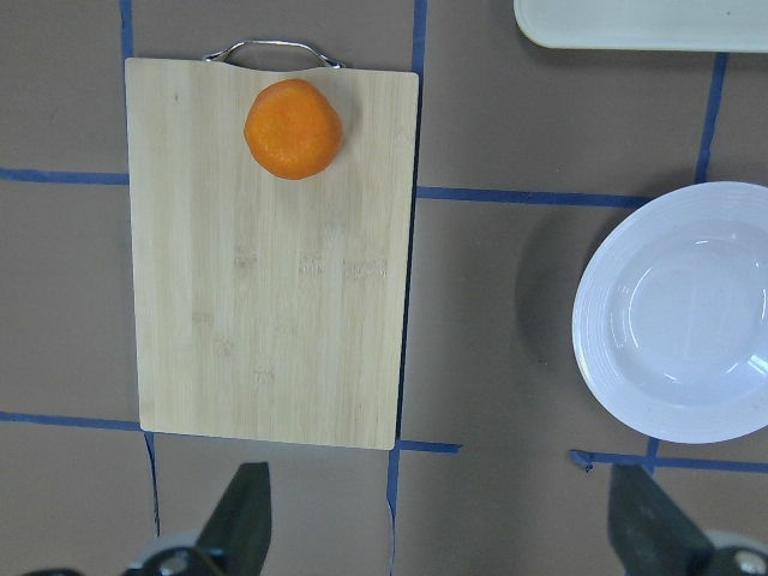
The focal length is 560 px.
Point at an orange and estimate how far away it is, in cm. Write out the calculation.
Position in the image: (292, 131)
Endpoints: (258, 96), (326, 164)
Size in the image = √((326 − 258)² + (164 − 96)²) = 96 px
Actual size ≈ 6.8 cm
Depth = focal length × actual size / size in the image = 560 × 6.8 / 96 = 39.7 cm
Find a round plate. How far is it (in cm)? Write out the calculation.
Position in the image: (670, 323)
Endpoints: (670, 193), (670, 439)
Size in the image = 439 − 193 = 246 px
Actual size ≈ 21.3 cm
Depth = focal length × actual size / size in the image = 560 × 21.3 / 246 = 48.5 cm
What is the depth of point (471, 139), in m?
0.466
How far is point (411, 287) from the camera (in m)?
0.497
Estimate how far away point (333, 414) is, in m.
0.517
